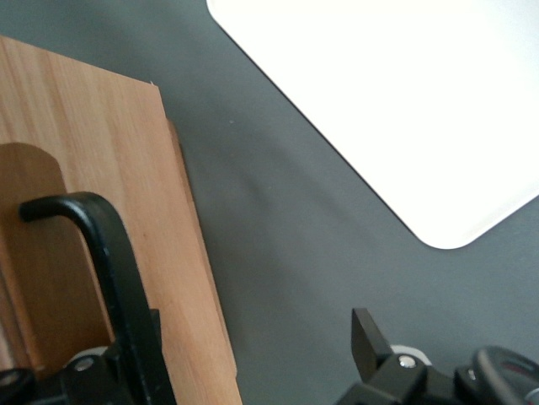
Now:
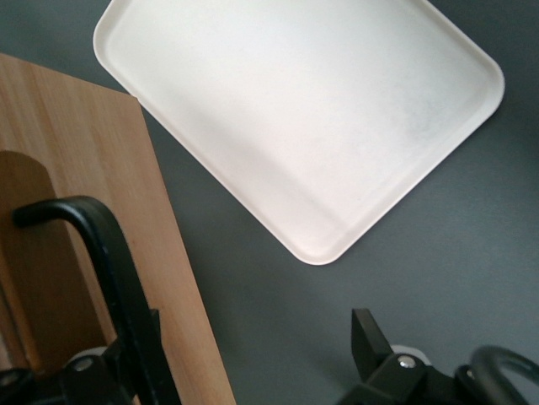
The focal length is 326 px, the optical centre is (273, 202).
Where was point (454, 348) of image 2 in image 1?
out of view
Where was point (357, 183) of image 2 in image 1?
[501, 160]
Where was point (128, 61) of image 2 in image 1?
[242, 14]
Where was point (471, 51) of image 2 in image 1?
out of view
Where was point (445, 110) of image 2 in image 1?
out of view
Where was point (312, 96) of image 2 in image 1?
[458, 58]
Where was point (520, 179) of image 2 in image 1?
out of view
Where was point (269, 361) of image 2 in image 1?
hidden
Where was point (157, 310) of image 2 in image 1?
on the gripper
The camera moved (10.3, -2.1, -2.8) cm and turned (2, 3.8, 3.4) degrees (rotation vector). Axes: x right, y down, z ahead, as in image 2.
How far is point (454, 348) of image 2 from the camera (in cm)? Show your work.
Same point in image 1: out of view, so can't triangulate
Depth by eye ≈ 35.2 cm
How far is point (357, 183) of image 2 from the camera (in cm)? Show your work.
Same point in image 1: (501, 160)
Lens distortion: small
Without the rotation = (501, 160) rotated by (-2, -3.8, -3.4) degrees = (467, 161)
Shift in x = 467 - 357 = 110 px
Pixels from centre = 467 - 273 = 194 px
Depth = (focal length * move right - pixels from centre * move ahead) / shift = (326 * 10.3 - 194 * (-2.8)) / 110 = (3357.8 - (-543.2)) / 110 = 3901 / 110 = 35.5 cm
